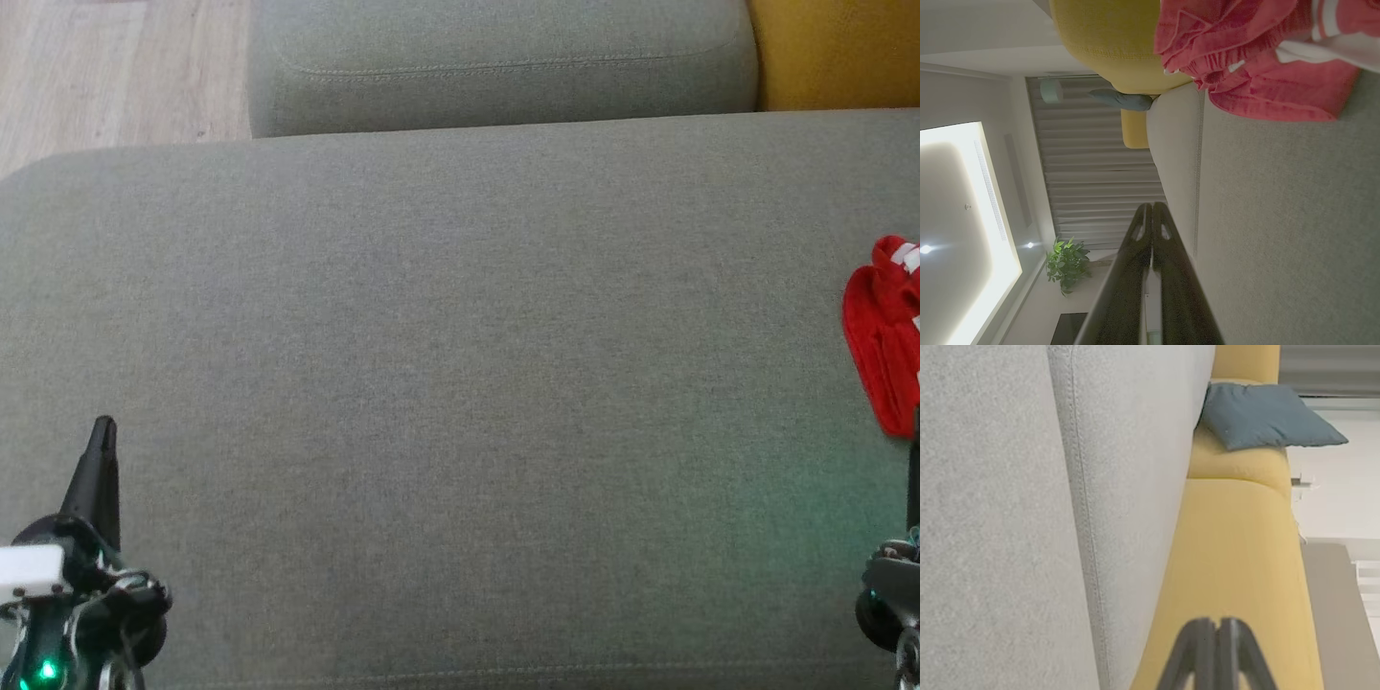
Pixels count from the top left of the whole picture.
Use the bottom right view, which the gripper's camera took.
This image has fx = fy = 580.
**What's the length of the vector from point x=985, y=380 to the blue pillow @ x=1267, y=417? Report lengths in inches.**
70.4

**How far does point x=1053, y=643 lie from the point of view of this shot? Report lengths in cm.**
37.8

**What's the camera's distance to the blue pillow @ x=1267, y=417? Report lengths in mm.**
2000

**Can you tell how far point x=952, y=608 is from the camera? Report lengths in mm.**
255

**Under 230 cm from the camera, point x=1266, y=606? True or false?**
True.

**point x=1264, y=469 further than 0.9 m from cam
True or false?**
True.

